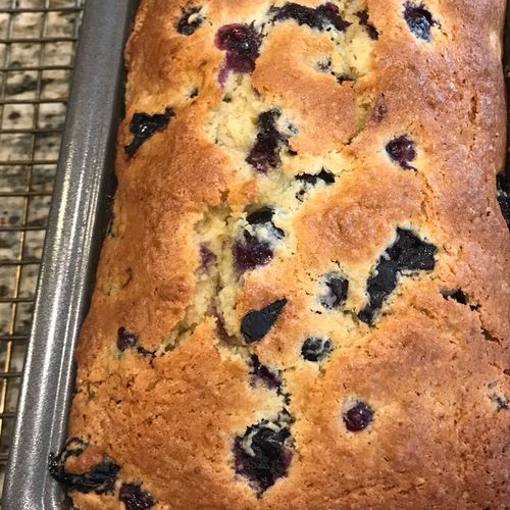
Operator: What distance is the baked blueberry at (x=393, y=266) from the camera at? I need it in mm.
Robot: 330
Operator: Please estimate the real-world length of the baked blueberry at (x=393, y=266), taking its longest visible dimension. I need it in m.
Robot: 0.029
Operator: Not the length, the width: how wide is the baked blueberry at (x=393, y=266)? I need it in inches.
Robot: 0.6
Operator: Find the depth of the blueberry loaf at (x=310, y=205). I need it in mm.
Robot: 333
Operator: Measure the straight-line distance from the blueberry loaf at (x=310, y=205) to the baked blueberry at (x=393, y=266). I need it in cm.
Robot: 3.0
